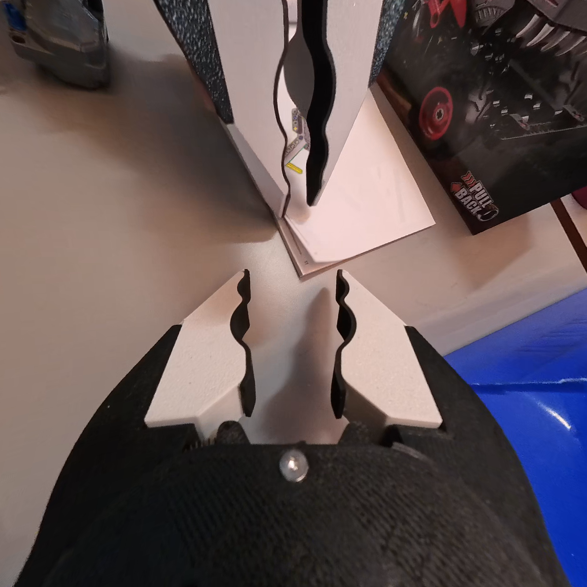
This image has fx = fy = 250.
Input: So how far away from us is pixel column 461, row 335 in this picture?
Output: I'd say 19 cm.
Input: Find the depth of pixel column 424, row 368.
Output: Depth: 7 cm.
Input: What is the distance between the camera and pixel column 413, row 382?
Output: Roughly 7 cm.
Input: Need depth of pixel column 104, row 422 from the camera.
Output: About 6 cm from the camera.
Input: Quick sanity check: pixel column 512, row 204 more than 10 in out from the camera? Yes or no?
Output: no
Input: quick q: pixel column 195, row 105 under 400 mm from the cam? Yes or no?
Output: yes
